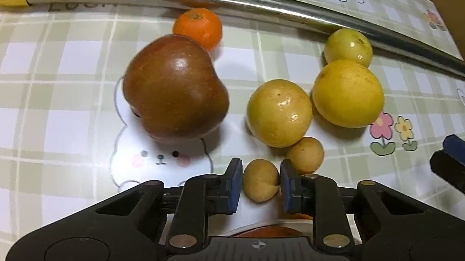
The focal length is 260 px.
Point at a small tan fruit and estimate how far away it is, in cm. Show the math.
Position in the image: (306, 154)
Edge pixels: (297, 142), (317, 168)
Apparent size = √((317 − 297)² + (168 − 142)²) = 33 px
Physical size ≈ 2.4 cm
Depth = focal length × physical size / apparent size = 260 × 2.4 / 33 = 18.9 cm
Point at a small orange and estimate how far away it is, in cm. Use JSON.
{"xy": [199, 24], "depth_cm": 18.7}
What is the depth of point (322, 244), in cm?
6.0
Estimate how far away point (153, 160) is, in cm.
16.3
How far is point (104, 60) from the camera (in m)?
0.177
